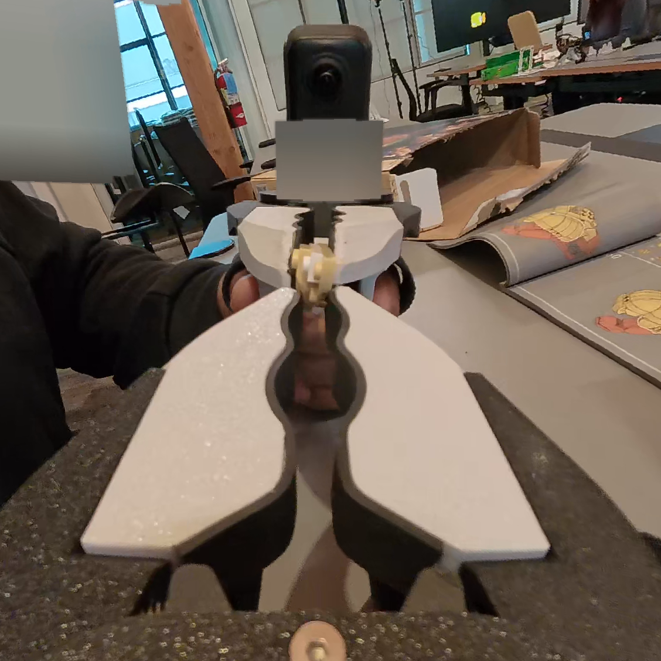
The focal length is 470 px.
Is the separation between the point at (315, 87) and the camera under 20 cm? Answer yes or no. No
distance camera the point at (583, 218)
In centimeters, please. The camera is 35.3 cm from the point at (583, 218).
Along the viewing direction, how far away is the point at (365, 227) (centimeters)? Estimated at 17.2 cm.
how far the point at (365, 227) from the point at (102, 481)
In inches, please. 5.0 in or so.
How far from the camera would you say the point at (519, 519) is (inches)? Somewhere near 2.7 in.
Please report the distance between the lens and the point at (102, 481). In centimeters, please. Roughly 7.1 cm from the viewpoint.
